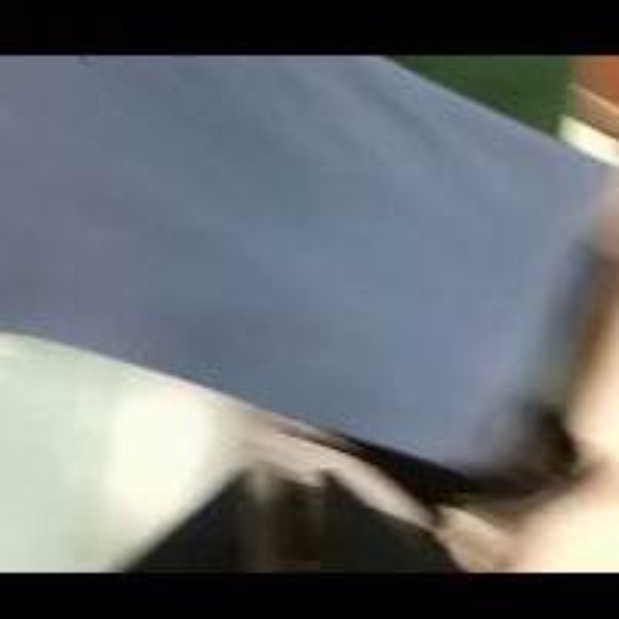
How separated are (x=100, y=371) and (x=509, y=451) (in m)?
0.261

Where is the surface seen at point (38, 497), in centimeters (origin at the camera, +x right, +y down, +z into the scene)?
(-17.1, 11.9, 43.3)

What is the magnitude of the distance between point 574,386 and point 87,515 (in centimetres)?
31.8

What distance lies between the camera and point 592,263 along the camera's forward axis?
425 mm

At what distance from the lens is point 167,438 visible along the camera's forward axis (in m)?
0.431

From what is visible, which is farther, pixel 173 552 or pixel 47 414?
pixel 47 414

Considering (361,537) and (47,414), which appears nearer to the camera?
(361,537)

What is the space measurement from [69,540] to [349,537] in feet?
1.164

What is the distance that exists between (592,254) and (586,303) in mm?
30

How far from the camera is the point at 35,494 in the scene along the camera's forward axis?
0.432 meters

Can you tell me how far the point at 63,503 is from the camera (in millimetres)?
436

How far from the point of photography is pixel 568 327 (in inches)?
17.14

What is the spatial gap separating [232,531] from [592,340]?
34.6cm

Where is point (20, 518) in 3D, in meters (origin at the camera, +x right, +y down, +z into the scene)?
(-0.185, 0.134, 0.436)

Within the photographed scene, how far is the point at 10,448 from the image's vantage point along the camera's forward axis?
0.421 m

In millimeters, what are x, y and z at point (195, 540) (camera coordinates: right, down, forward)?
(-23, 47, 140)

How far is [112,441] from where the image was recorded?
42.7 cm

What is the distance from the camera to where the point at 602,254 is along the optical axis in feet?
1.391

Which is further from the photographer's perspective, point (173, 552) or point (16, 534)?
point (16, 534)

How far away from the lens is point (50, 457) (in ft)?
1.397

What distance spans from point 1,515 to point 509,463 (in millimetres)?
327
